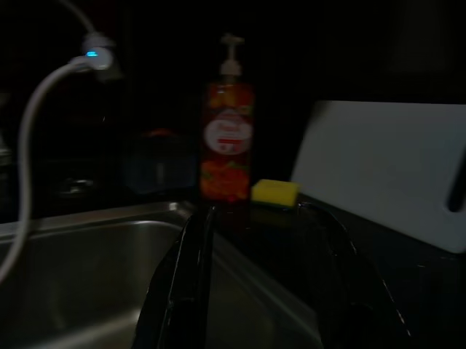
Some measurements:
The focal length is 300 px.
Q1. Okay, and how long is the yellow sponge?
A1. 7.8 cm

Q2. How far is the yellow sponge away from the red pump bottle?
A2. 11.2 cm

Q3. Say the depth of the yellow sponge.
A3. 50.2 cm

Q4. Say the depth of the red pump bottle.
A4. 48.8 cm

